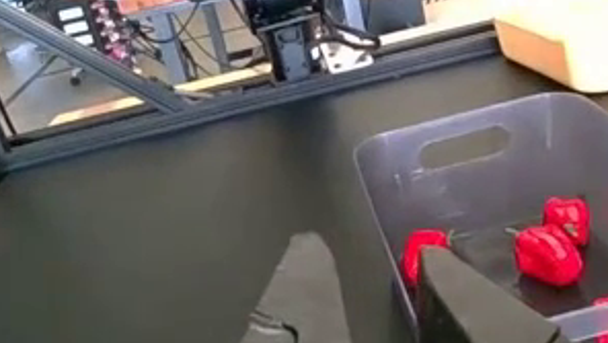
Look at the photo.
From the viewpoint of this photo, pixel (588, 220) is 39 centimeters away.
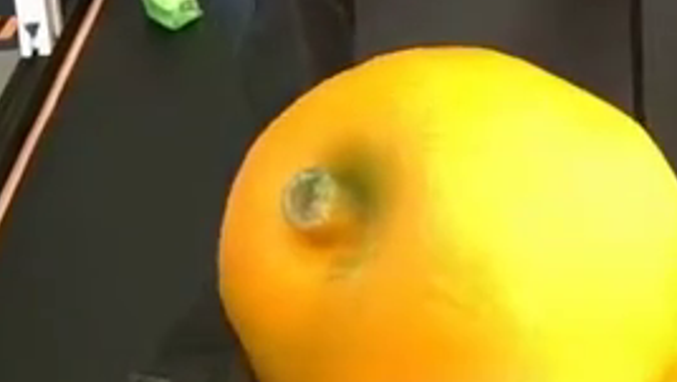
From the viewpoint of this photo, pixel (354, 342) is 8 centimeters away.
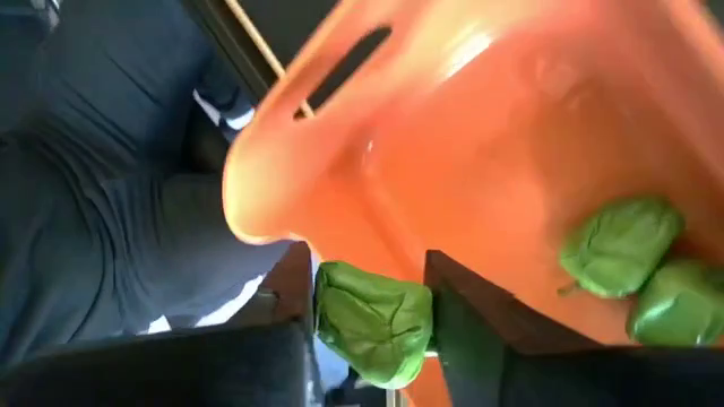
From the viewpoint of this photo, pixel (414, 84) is 16 centimeters away.
